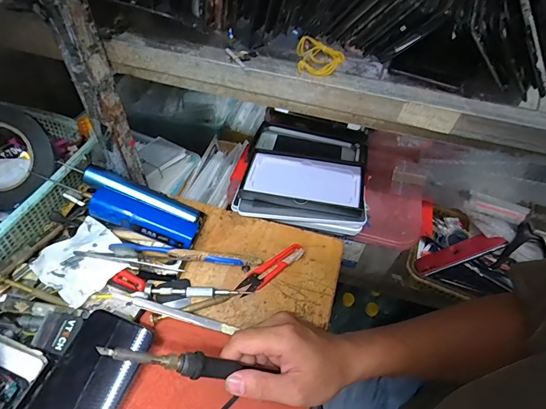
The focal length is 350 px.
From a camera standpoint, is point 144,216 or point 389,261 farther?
point 389,261

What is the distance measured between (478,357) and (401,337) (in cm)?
7.5

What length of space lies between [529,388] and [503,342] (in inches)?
3.60

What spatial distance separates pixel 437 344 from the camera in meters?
0.357

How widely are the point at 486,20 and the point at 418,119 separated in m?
0.103

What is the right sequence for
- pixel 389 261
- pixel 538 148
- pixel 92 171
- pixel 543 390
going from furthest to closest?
pixel 389 261 > pixel 92 171 > pixel 538 148 > pixel 543 390

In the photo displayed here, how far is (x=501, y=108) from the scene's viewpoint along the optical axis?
306mm

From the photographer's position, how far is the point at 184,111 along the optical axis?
769mm

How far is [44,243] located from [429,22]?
49.0cm

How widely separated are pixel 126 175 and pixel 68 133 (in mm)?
140

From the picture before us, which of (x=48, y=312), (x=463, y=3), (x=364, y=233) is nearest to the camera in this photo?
(x=463, y=3)

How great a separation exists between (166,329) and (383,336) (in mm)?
237

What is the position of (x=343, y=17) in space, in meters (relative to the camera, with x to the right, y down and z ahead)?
(0.069, -0.184, 0.341)

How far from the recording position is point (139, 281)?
42.3cm

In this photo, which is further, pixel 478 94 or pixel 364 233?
pixel 364 233

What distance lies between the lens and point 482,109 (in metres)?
0.307

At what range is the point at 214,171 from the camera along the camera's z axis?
26.79 inches

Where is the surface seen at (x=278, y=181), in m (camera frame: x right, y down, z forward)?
(0.008, -0.034, 0.518)

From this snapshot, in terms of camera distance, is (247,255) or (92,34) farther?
(247,255)

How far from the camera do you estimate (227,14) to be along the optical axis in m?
0.360

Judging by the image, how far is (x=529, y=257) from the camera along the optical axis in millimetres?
569

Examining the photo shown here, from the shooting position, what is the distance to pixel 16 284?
1.325 ft

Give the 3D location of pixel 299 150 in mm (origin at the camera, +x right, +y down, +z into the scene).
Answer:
(48, -99, 635)
